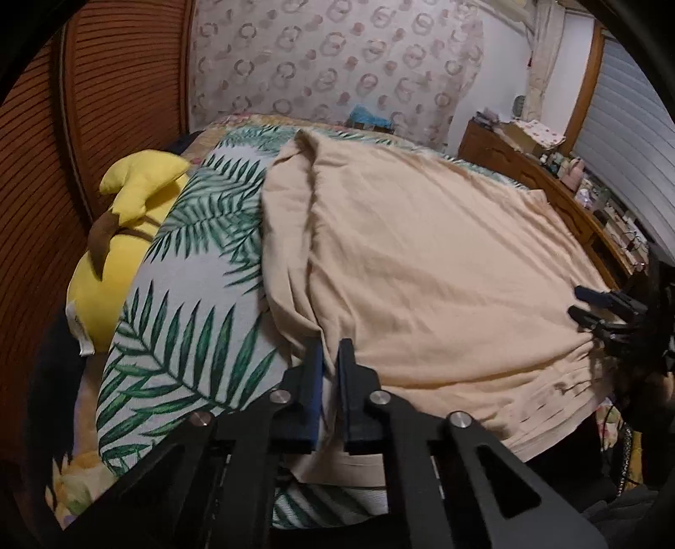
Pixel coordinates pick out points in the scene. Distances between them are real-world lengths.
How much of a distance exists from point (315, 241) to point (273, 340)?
7.0 cm

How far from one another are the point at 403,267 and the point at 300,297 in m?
0.075

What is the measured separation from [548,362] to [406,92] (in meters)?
2.187

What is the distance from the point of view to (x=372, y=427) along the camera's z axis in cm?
7.2

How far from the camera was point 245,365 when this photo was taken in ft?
0.411

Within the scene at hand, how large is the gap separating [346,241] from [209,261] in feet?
0.310

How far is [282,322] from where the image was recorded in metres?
0.137

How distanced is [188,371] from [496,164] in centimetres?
214.7

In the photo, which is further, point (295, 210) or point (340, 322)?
point (295, 210)

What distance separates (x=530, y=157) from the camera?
1.242m

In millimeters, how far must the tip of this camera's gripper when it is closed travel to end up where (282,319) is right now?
30

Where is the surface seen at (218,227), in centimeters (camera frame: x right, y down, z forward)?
(-8.7, -4.5, 18.8)

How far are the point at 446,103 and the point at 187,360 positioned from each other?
2.377 metres

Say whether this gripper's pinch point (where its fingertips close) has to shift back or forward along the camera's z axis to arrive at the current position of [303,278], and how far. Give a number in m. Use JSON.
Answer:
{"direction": "forward", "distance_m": 0.021}

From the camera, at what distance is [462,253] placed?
20.8 cm

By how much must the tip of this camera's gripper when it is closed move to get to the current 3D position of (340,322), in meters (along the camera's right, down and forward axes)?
(0.006, -0.015, 0.004)

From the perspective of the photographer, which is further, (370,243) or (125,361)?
(370,243)

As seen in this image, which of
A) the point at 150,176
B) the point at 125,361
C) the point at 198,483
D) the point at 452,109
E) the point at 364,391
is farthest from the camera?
the point at 452,109

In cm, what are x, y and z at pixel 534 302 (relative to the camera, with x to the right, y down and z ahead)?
(19.3, 1.7, 19.1)

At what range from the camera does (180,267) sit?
15.6cm

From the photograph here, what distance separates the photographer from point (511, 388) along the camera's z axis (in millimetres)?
130

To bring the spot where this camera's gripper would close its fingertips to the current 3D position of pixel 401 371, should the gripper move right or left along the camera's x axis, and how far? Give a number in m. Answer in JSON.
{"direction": "right", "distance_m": 0.037}

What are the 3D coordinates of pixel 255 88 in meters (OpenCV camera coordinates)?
(-0.568, -1.497, 1.522)

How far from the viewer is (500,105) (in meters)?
1.556

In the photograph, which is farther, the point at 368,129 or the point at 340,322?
the point at 368,129

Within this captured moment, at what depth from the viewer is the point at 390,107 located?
1.702 m

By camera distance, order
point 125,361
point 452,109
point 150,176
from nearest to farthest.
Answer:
point 125,361 → point 150,176 → point 452,109
